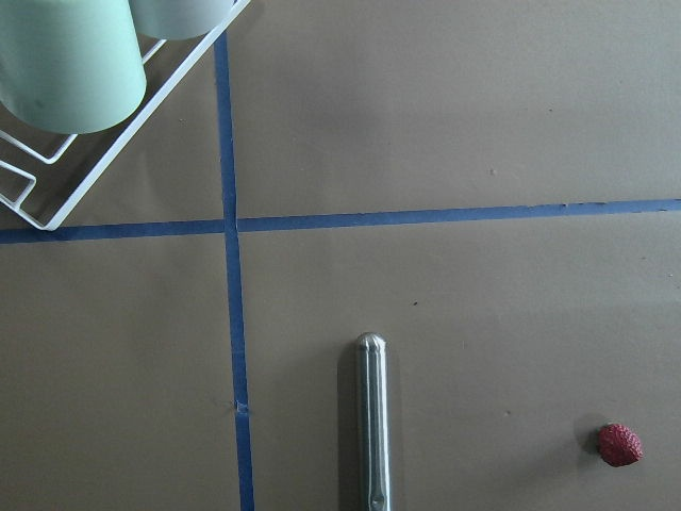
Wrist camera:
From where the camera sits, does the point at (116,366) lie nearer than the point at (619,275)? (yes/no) Yes
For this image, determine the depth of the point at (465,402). Maybe 38.6 centimeters.
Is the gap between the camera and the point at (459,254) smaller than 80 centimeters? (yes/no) Yes
